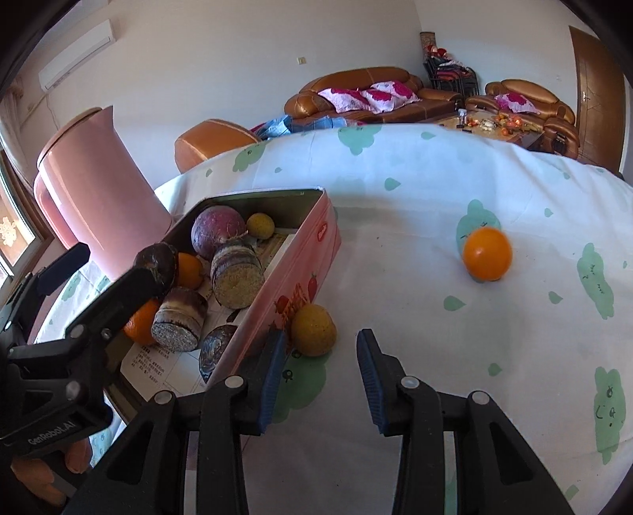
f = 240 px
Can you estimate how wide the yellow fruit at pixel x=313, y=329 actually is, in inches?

1.0 in

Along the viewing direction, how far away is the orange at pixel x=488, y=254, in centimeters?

12.6 cm

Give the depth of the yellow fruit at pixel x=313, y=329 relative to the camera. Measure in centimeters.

12.6 cm

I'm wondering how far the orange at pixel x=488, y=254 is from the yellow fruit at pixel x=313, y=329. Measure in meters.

0.117 m

